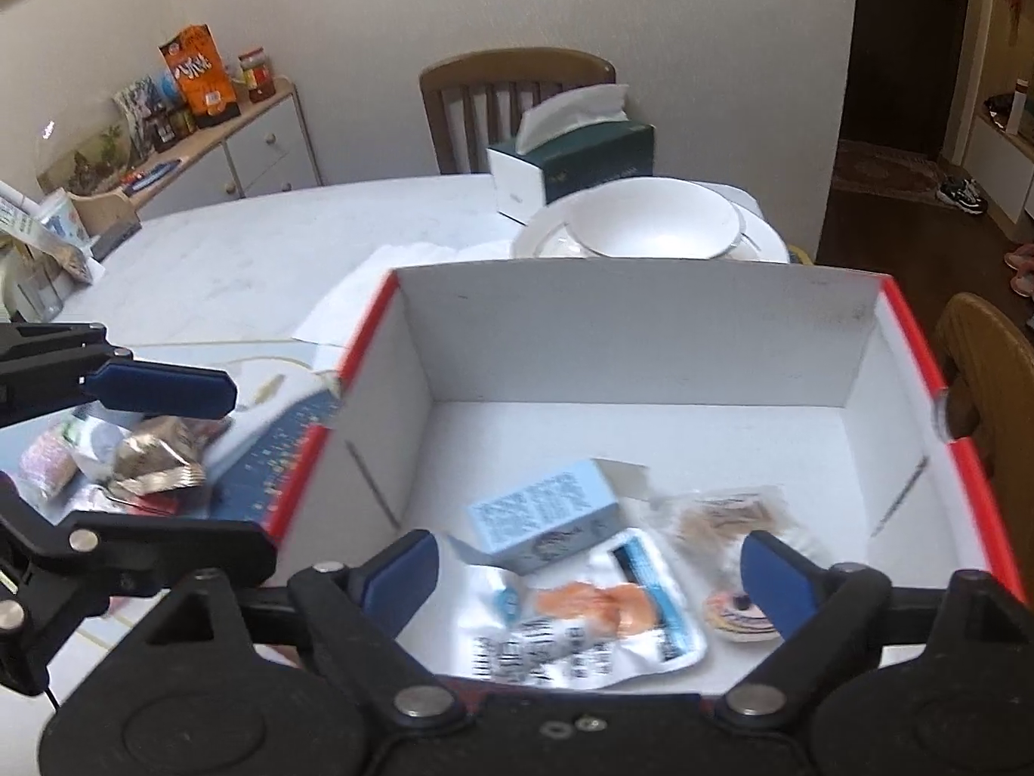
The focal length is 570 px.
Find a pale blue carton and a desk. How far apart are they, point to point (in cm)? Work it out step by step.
Pale blue carton: pixel (548, 515), depth ≈ 27.4 cm
Desk: pixel (250, 255), depth ≈ 54.8 cm
Offset in the image plane ≈ 43.8 cm
Depth offset = 54.8 − 27.4 = 27.4 cm
Distance = √(offset in the image plane² + depth offset²) = √(43.8² + 27.4²) = 51.7 cm
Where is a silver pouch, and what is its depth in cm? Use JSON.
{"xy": [597, 621], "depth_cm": 25.2}
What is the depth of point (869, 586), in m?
0.084
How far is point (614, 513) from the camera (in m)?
0.284
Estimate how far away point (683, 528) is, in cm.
27.9
